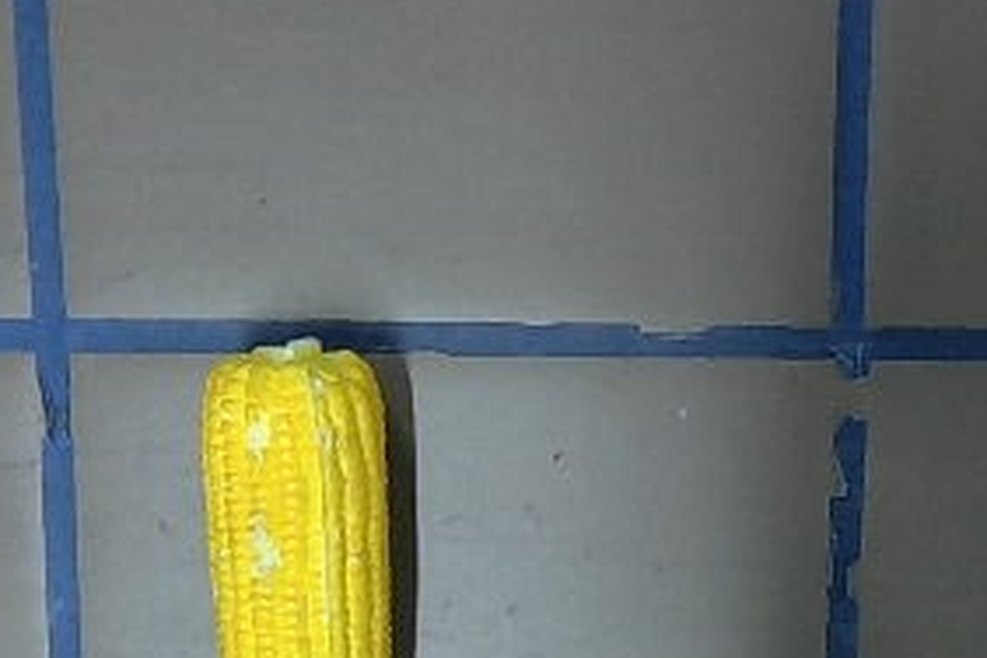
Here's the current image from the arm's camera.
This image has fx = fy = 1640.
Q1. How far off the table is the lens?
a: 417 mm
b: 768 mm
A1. a

